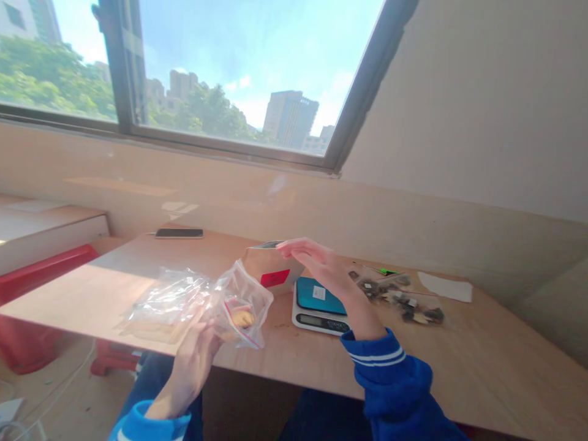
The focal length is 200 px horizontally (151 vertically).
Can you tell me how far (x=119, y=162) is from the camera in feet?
4.247

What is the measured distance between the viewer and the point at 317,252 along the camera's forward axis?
0.288 metres

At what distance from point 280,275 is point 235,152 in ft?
1.719

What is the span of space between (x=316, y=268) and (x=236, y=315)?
14.7 cm

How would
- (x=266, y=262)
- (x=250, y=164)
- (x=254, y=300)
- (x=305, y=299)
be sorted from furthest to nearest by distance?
1. (x=250, y=164)
2. (x=305, y=299)
3. (x=266, y=262)
4. (x=254, y=300)

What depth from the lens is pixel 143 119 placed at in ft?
2.075

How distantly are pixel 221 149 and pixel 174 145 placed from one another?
163mm

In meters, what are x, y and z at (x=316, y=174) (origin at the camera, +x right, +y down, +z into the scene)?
(0.071, -0.198, 0.654)

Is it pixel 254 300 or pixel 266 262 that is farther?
pixel 266 262

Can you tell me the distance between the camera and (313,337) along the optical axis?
0.413m

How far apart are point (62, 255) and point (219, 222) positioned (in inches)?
22.44

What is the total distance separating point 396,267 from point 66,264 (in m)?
1.168

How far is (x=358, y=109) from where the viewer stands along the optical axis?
0.576 meters

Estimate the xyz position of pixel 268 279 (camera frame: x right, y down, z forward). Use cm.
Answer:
(-5.8, 17.3, 42.6)

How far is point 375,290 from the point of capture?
589 mm

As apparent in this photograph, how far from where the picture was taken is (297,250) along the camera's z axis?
291 mm

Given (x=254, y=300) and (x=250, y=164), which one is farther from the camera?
(x=250, y=164)

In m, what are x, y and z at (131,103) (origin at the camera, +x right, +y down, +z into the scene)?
(-0.522, -0.503, 0.575)

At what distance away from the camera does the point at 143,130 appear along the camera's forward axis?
23.48 inches

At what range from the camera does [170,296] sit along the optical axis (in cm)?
39.9

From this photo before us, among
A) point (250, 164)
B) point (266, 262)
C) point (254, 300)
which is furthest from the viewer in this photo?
point (250, 164)

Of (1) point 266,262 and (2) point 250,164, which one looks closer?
(1) point 266,262

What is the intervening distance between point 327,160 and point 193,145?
442 mm
